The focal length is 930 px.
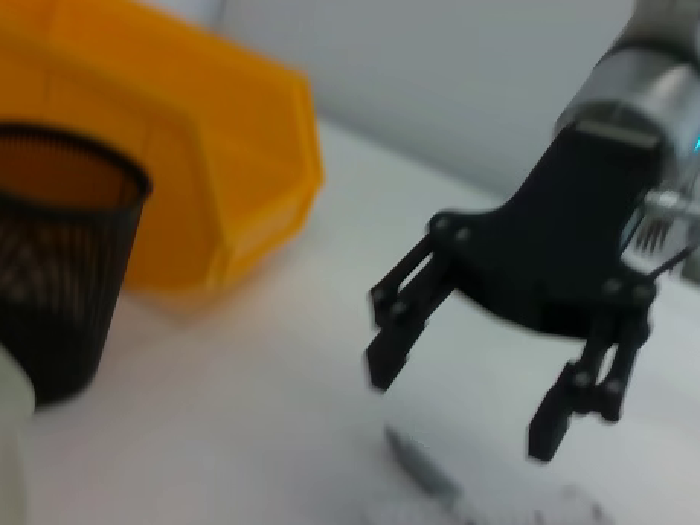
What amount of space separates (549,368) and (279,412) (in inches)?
8.43

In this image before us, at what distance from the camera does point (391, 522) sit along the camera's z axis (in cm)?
39.5

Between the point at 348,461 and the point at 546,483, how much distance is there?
0.369ft

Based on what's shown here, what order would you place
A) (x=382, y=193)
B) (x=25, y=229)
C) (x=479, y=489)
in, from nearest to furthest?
(x=25, y=229)
(x=479, y=489)
(x=382, y=193)

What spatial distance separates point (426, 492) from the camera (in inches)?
17.72

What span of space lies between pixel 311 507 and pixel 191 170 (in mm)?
176

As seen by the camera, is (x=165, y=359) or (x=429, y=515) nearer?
(x=429, y=515)

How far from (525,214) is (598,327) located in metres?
0.061

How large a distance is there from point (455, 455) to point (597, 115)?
18.8 cm

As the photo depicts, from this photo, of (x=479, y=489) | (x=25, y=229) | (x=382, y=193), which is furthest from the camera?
(x=382, y=193)

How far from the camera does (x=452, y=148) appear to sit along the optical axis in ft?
2.984

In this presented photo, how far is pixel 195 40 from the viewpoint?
586 mm

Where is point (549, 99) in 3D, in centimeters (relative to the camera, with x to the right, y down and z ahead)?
(18.7, -15.3, 86.6)

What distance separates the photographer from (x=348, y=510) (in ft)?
1.379

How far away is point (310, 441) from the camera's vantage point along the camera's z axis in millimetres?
454

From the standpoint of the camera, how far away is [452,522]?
1.373 ft

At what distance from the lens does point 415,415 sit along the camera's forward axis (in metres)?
0.504

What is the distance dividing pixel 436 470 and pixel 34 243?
214 mm

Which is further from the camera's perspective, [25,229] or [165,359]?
[165,359]

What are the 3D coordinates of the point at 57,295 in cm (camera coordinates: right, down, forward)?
(-12.1, 1.3, 39.0)

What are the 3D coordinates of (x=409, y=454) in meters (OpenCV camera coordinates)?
(0.029, 0.094, 0.458)

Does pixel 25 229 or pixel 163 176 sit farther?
pixel 163 176

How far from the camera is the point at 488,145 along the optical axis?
35.32 inches
